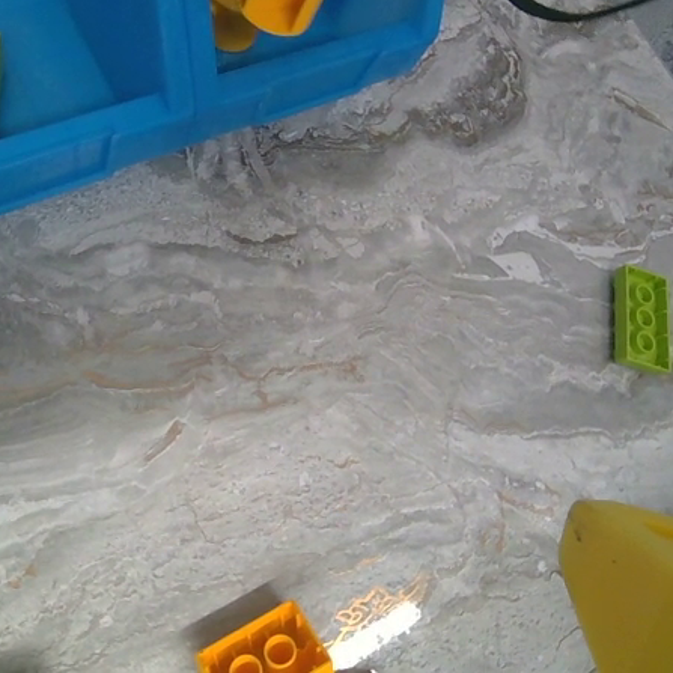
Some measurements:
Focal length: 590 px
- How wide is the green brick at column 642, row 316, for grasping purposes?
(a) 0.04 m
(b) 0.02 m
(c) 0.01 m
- a
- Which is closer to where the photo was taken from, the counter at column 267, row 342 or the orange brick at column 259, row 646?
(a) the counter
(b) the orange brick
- b
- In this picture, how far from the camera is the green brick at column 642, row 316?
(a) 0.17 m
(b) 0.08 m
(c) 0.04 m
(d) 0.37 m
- d
